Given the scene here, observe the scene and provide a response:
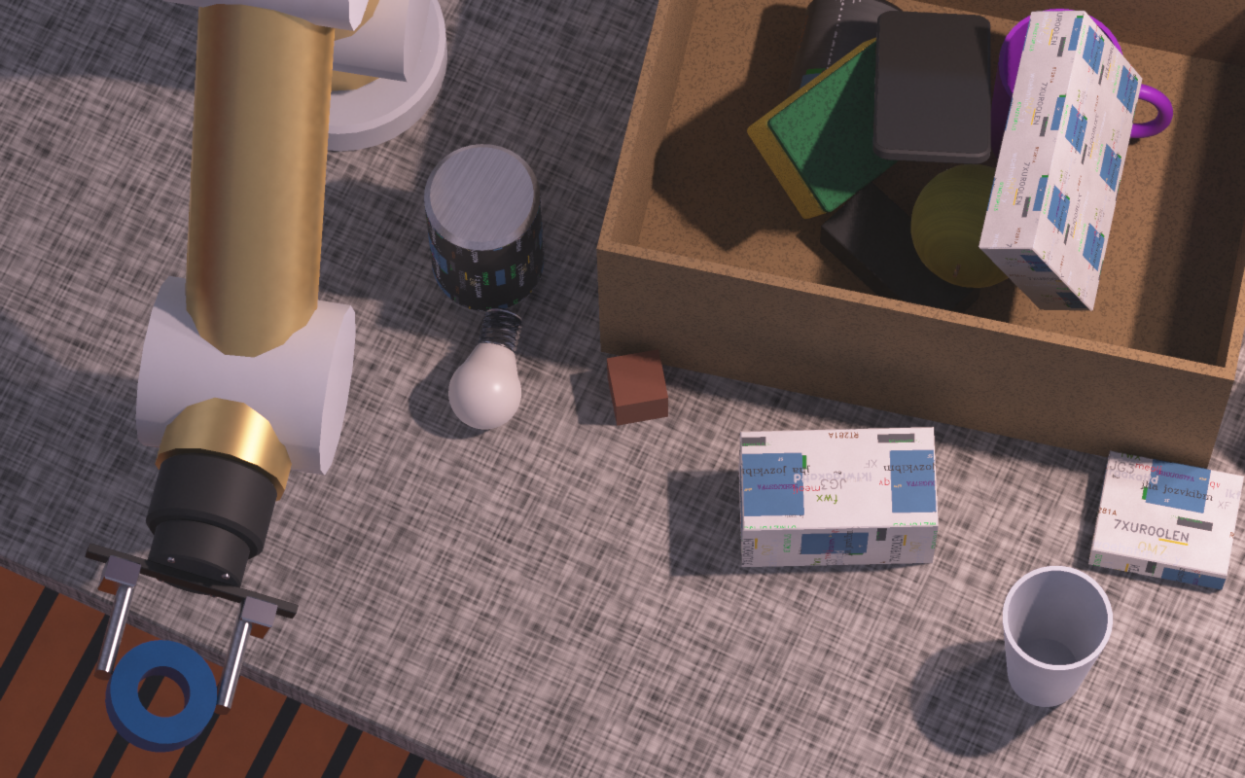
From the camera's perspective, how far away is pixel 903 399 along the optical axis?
117.00 inches

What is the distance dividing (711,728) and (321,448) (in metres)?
0.313

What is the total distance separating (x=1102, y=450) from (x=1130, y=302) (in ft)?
0.357

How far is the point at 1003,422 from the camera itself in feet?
9.743

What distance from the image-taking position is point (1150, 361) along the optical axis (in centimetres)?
282.6

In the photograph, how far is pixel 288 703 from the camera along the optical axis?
3.886 meters

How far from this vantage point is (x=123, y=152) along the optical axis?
3.071m

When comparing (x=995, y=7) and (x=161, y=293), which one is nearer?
(x=161, y=293)

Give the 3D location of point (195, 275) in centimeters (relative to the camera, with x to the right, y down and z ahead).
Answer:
(-25.9, -6.9, 280.5)

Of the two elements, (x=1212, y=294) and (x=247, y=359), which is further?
(x=1212, y=294)

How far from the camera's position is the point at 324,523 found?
2.973 metres

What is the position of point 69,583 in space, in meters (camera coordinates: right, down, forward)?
(-0.355, 0.125, 2.961)

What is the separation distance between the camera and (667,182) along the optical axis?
10.026 ft

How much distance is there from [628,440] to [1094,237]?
33.4 centimetres

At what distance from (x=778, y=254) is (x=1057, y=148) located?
10.20 inches

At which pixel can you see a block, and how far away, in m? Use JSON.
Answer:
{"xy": [637, 387], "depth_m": 2.969}

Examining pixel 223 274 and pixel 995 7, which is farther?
pixel 995 7

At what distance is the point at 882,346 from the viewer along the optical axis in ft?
9.508
